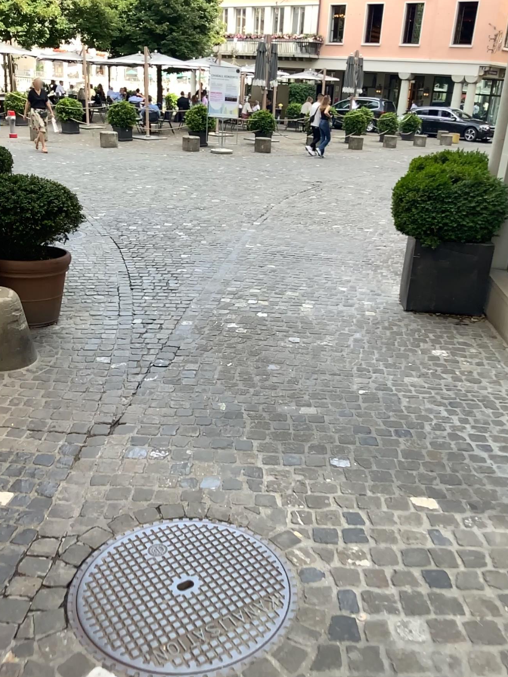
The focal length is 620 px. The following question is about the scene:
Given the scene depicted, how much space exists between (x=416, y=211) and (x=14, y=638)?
4018mm

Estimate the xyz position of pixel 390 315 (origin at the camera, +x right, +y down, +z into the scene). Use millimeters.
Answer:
(1067, -179, 4836)

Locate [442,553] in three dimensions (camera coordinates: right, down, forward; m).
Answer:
(0.67, 0.77, 2.19)

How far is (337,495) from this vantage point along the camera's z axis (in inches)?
100

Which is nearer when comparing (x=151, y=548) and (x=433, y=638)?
(x=433, y=638)

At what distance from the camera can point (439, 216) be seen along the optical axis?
4.68 m

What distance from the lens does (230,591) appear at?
6.59 ft

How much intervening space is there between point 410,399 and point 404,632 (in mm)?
1725

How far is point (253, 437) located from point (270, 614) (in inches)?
44.6

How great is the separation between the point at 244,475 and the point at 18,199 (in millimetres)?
2405

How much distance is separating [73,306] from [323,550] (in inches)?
121

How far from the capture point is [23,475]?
2571 millimetres

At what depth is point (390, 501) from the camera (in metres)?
2.50

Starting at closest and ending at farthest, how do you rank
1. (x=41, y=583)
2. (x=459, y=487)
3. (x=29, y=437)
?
(x=41, y=583), (x=459, y=487), (x=29, y=437)

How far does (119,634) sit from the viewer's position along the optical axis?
1815 millimetres

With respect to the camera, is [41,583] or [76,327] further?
[76,327]

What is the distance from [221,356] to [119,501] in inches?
63.4

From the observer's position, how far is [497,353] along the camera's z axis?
4215 millimetres

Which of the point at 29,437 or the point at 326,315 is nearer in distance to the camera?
the point at 29,437

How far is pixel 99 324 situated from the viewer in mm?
4361

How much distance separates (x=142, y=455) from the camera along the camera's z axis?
9.15ft

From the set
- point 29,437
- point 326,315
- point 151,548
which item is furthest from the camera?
point 326,315

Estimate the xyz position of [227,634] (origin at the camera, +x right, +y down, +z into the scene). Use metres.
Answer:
(-0.08, 0.88, 1.83)
